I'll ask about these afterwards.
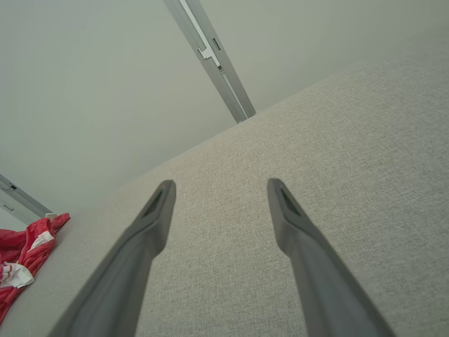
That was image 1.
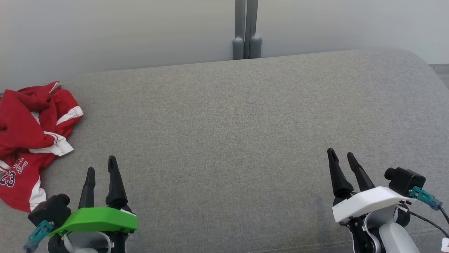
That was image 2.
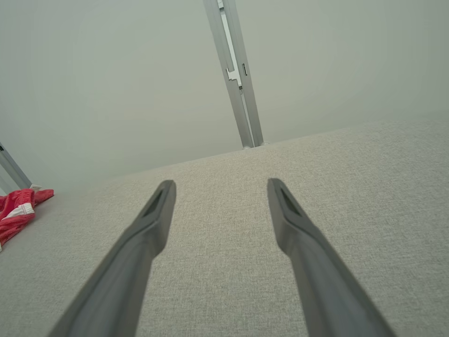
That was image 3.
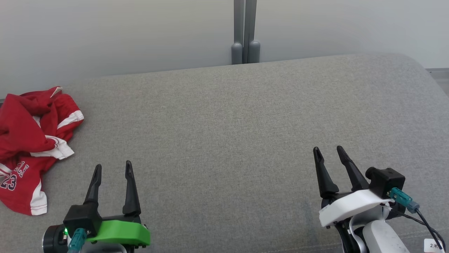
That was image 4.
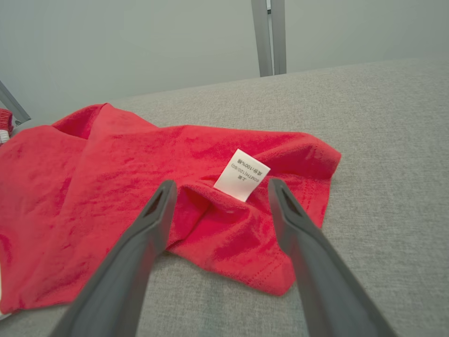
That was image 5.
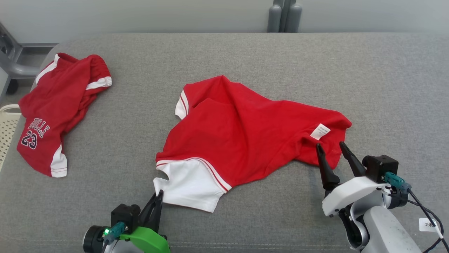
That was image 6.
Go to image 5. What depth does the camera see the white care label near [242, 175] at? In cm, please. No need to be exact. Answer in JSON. {"answer_cm": 16}
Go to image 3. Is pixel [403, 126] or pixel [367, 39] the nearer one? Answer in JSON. {"answer": "pixel [403, 126]"}
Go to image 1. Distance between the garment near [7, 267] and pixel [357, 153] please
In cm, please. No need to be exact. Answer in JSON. {"answer_cm": 63}
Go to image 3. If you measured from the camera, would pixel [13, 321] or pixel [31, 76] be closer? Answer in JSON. {"answer": "pixel [13, 321]"}
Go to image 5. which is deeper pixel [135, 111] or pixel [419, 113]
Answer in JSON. {"answer": "pixel [135, 111]"}
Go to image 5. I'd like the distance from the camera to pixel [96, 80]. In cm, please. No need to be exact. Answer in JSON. {"answer_cm": 75}
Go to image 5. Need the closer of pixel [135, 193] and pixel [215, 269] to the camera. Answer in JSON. {"answer": "pixel [215, 269]"}
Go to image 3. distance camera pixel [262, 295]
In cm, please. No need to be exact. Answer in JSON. {"answer_cm": 21}
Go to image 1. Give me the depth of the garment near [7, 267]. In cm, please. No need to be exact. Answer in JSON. {"answer_cm": 42}
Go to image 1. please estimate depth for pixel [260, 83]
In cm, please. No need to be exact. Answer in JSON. {"answer_cm": 72}
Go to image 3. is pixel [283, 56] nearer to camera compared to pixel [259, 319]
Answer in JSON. {"answer": false}
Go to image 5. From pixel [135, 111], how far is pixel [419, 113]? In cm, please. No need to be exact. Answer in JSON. {"answer_cm": 36}
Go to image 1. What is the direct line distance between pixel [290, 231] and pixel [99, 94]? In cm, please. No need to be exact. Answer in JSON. {"answer_cm": 82}
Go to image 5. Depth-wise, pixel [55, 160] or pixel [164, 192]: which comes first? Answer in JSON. {"answer": "pixel [164, 192]"}
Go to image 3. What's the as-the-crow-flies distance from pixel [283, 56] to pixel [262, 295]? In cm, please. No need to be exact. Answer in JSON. {"answer_cm": 64}
